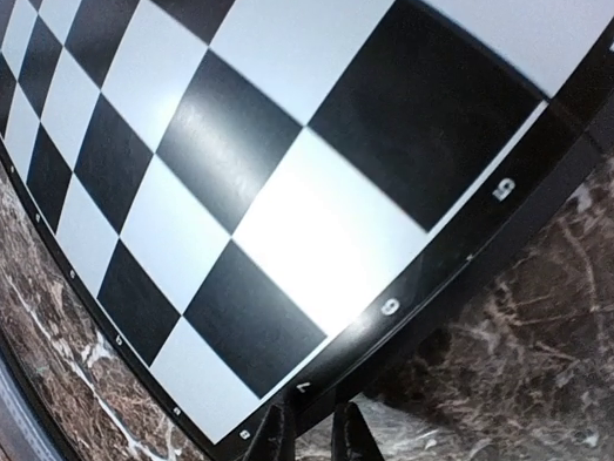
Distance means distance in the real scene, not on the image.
The distance from pixel <288, 142> to pixel <553, 11> is 5.8 centimeters.
For pixel <553, 11> versus pixel <161, 347>, closer to the camera is pixel <553, 11>.
From the lens, pixel <409, 321> is about 8.0 centimeters away.
Between pixel <130, 200> and pixel <85, 337>, the one more in the foreground is pixel <130, 200>.
Of pixel <288, 142> and pixel <136, 210>, the shallower in depth is pixel <288, 142>.
The direct distance between pixel <130, 200> and pixel <161, 347> works out to 4.6 centimeters.
